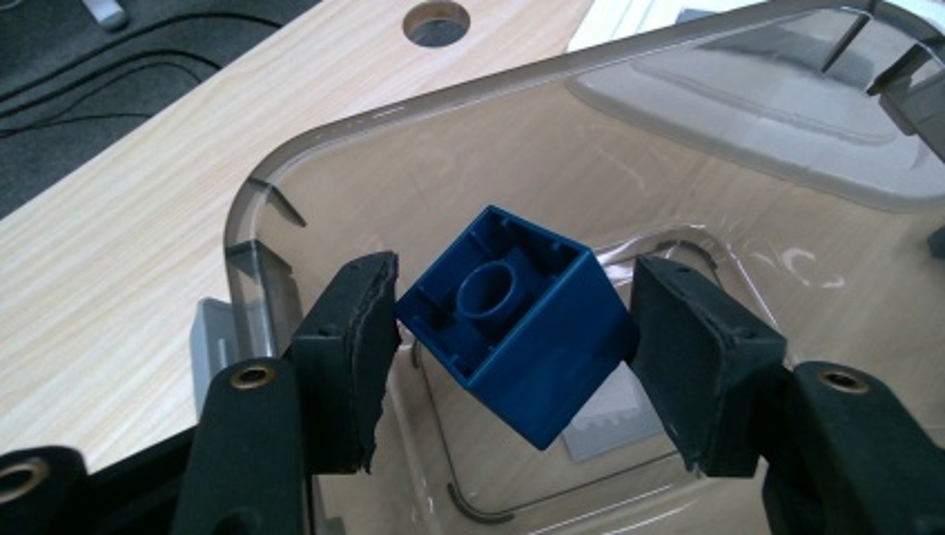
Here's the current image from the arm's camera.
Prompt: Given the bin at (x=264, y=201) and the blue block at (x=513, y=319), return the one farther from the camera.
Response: The bin

